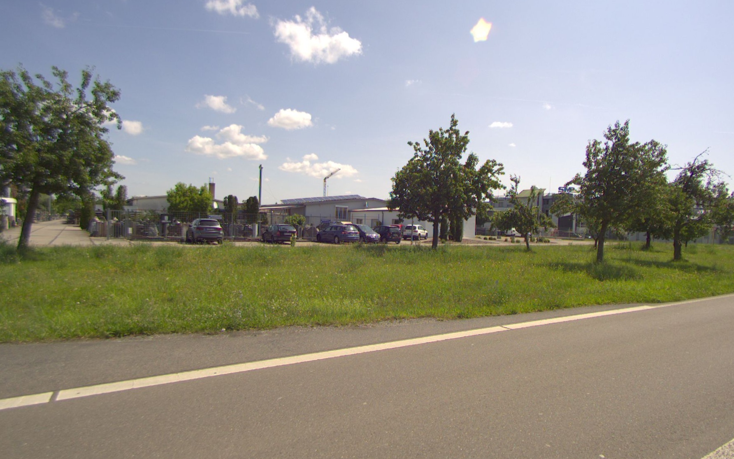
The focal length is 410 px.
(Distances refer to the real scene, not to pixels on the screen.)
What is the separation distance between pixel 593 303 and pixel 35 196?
15.5 meters

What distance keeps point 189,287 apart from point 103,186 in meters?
6.03

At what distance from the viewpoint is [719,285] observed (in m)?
12.2

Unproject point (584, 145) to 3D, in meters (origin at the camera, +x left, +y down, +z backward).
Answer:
(-9.37, -3.48, -17.51)

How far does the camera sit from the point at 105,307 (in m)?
6.88

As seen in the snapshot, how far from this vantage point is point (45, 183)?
11.4 metres

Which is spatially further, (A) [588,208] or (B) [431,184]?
(B) [431,184]

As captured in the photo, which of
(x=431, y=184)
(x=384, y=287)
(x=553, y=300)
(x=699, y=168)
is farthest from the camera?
(x=699, y=168)

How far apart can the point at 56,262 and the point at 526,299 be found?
12.0 meters

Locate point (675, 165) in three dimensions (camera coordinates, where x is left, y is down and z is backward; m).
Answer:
(-16.47, -3.30, -21.74)

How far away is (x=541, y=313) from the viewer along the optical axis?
7.87 meters

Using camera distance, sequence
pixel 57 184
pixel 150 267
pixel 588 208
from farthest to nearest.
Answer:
pixel 588 208
pixel 57 184
pixel 150 267

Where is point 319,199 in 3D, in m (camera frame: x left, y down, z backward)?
(7.28, -4.43, -62.94)

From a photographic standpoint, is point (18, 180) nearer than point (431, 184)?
Yes

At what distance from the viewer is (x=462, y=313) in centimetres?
763

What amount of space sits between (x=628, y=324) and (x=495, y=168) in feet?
45.5

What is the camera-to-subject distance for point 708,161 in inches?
817

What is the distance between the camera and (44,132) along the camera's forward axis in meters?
11.8

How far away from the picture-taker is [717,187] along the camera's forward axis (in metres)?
20.0

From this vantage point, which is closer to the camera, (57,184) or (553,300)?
(553,300)

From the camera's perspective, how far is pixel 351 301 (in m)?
8.77

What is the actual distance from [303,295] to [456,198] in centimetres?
1179

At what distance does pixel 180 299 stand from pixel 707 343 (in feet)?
28.7
